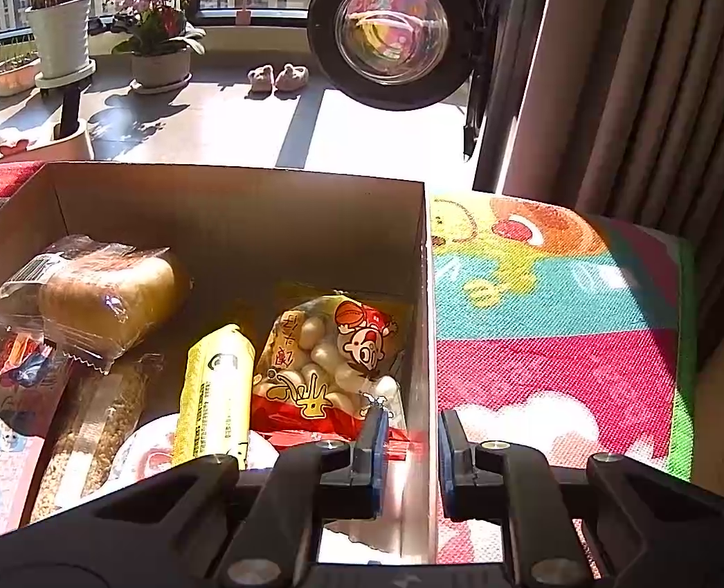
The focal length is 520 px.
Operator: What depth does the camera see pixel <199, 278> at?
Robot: It's roughly 0.25 m from the lens.
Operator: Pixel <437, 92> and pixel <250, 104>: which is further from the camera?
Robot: Pixel <250, 104> sits farther back.
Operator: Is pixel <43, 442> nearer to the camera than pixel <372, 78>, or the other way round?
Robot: Pixel <43, 442>, I think.
